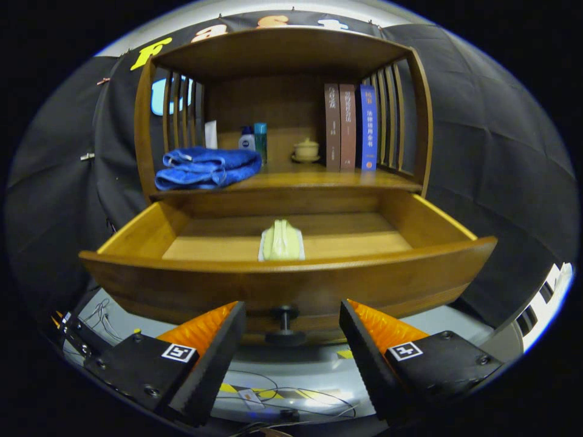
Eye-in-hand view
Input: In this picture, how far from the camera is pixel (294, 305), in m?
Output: 0.167 m or so.
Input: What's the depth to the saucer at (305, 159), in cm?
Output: About 54.0 cm.
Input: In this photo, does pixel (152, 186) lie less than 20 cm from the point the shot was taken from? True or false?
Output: False
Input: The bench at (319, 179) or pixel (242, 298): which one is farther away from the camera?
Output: The bench at (319, 179).
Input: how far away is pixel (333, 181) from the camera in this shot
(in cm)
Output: 34.0 cm.
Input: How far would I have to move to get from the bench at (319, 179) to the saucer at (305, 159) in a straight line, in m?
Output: 0.214 m or so.
